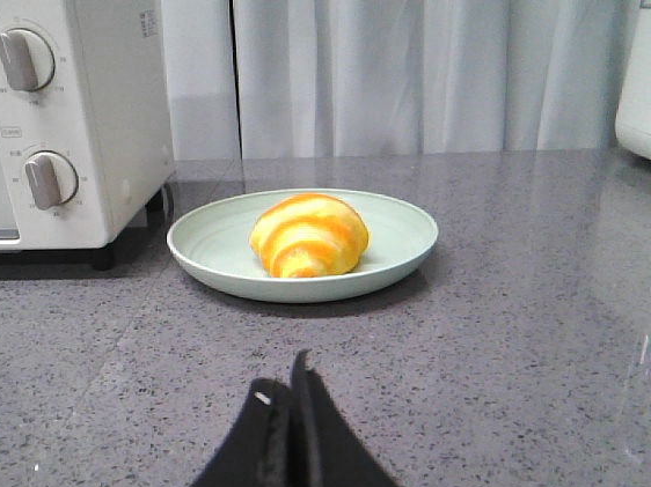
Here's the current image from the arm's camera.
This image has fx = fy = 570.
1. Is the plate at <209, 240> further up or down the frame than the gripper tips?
The plate at <209, 240> is further up in the frame.
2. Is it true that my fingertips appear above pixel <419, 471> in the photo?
Yes.
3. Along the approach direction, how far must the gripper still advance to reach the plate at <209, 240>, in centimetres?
Around 33.4 centimetres forward.
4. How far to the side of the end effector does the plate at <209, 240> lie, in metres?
Looks like 0.059 metres to the left.
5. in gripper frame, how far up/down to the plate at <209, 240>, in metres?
Move 0.070 metres down.
